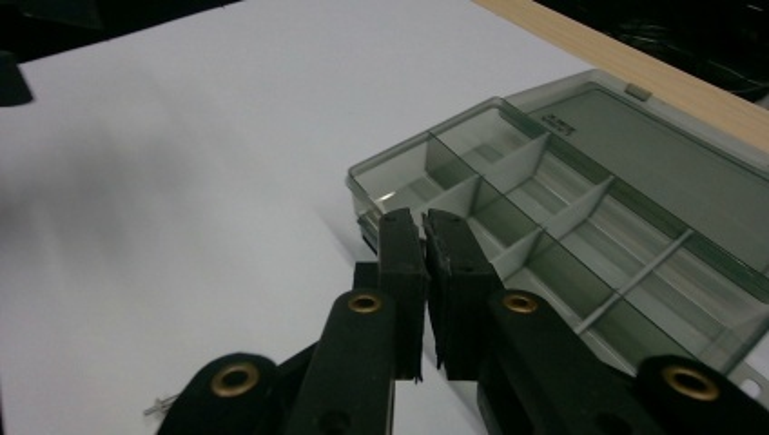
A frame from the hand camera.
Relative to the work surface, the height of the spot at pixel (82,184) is 0 millimetres.
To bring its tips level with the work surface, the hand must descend 120 millimetres.
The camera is 215 millimetres above the work surface.
